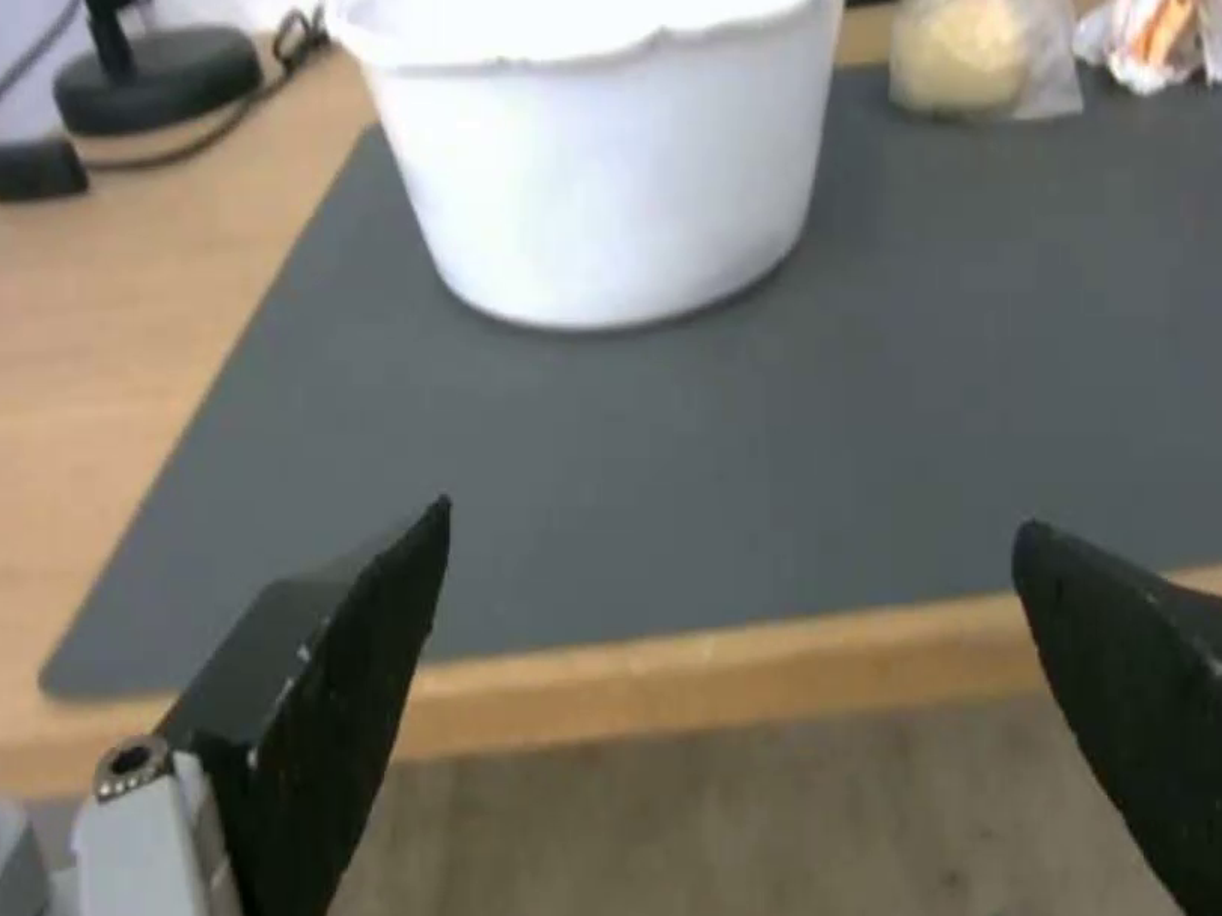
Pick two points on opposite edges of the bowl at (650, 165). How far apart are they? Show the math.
Real span ≈ 17.7 cm
Opposite edges: (397, 165), (815, 165)
Span in the image = 815 - 397 = 418 px
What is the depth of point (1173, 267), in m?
0.32
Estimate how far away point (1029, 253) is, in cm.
33.3
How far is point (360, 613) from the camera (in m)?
0.10
